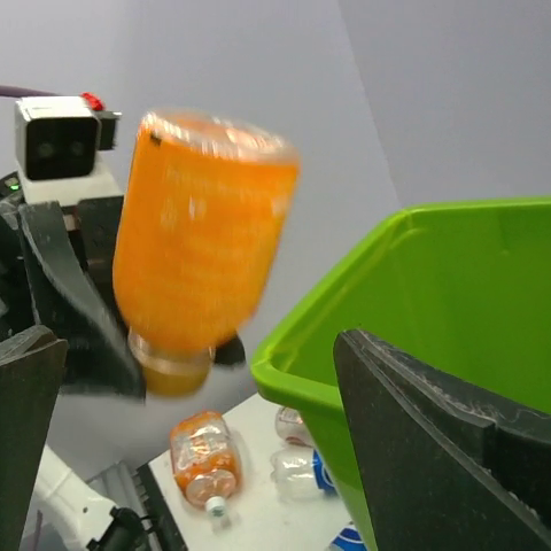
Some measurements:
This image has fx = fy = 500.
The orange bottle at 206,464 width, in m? approximately 0.104 m
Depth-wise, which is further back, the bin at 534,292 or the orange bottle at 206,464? the orange bottle
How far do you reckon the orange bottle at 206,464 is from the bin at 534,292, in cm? approximately 51.4 cm
